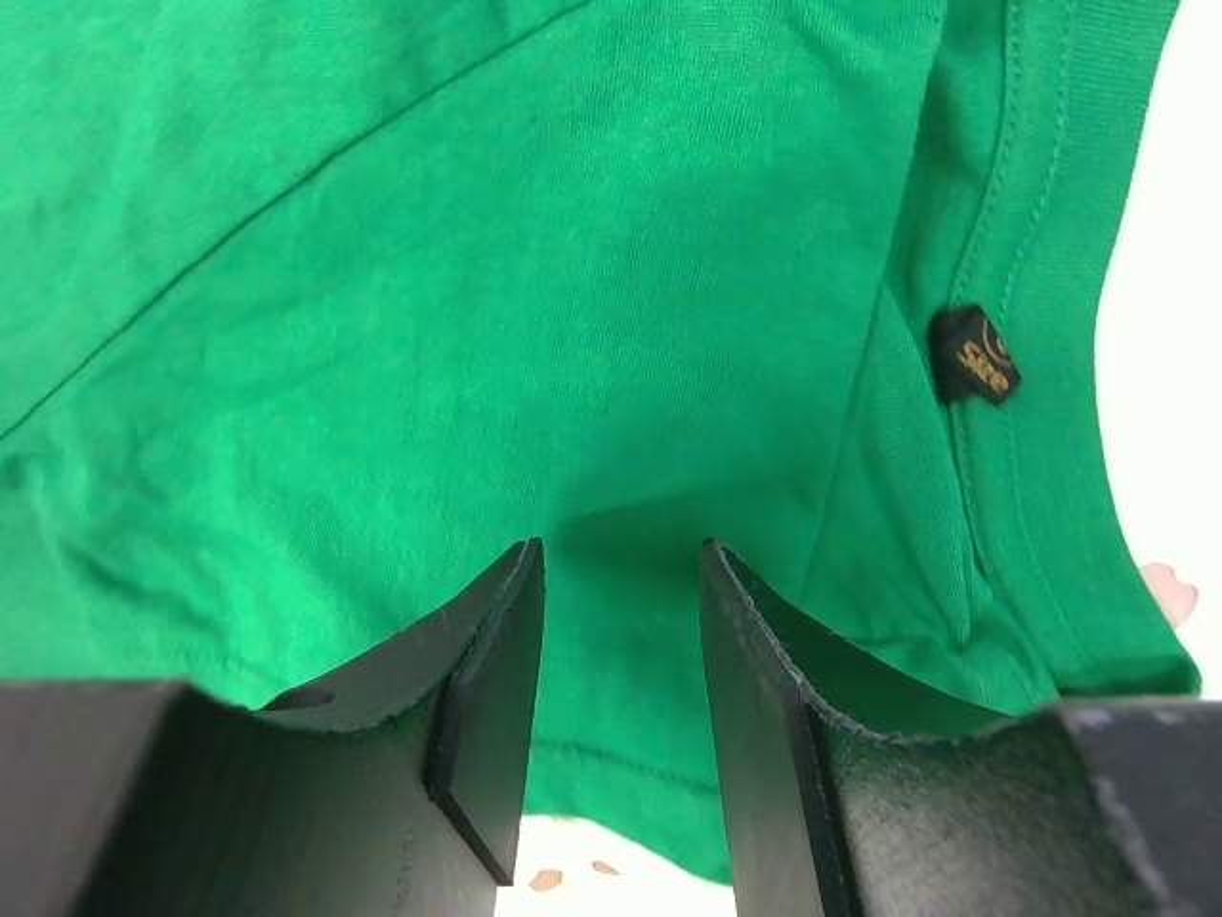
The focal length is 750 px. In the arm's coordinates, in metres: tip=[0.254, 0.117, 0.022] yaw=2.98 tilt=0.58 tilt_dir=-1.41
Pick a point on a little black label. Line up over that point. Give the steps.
Little black label: at (974, 352)
Going straight down, the gripper lands at: (623, 553)
Error right in the image ~ 0.062 m
Error up in the image ~ 0.043 m
Image right, in the arm's axes = (cos(yaw), sin(yaw)) = (cos(2.98), sin(2.98)) = (-0.987, 0.161)
Image up, in the arm's axes = (-sin(yaw), cos(yaw)) = (-0.161, -0.987)
Move = error right * image right + error up * image up = 0.062 * (-0.987, 0.161) + 0.043 * (-0.161, -0.987) = (-0.068, -0.032) m
Goal = tip + move = (0.254, 0.117) + (-0.068, -0.032) = (0.186, 0.085) m
Distance to move = sqrt((-0.068)**2 + (-0.032)**2) = 0.075 m
Already lined up (within 0.02 m)? 0.075 >= 0.02, so no
